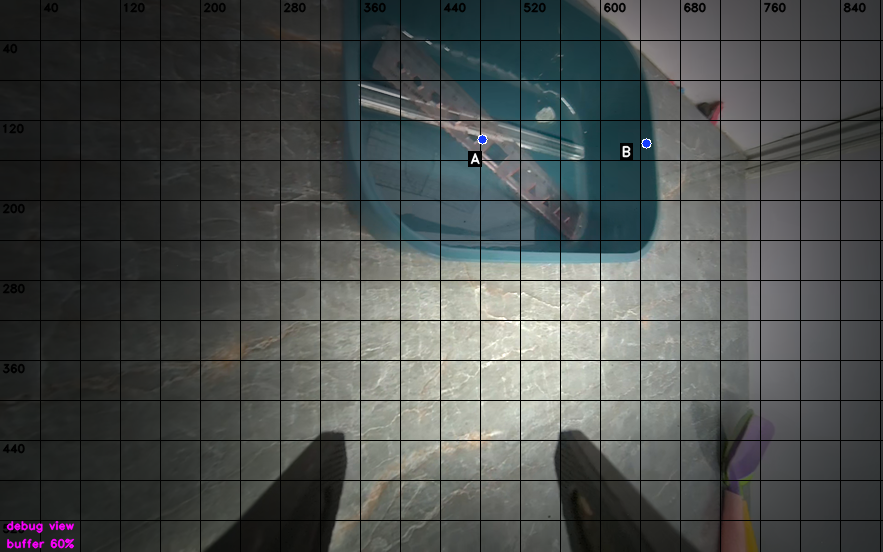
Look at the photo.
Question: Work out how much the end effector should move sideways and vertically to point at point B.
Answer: right: 6.6 inches and up: 2.4 inches

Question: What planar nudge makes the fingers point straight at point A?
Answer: right: 1.2 inches and up: 2.6 inches

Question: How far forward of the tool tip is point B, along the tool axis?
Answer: ~8.3 inches

